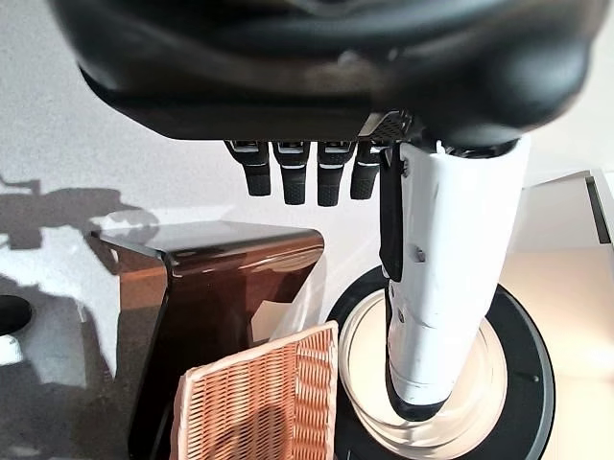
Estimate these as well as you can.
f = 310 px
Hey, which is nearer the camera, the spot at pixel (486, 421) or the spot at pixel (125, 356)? spot at pixel (486, 421)
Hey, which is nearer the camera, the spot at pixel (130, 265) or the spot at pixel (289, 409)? spot at pixel (289, 409)
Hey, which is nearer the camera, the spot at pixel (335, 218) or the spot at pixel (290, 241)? spot at pixel (290, 241)
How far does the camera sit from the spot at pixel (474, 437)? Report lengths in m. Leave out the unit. 0.452
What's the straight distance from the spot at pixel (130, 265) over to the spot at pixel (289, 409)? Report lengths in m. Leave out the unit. 0.423
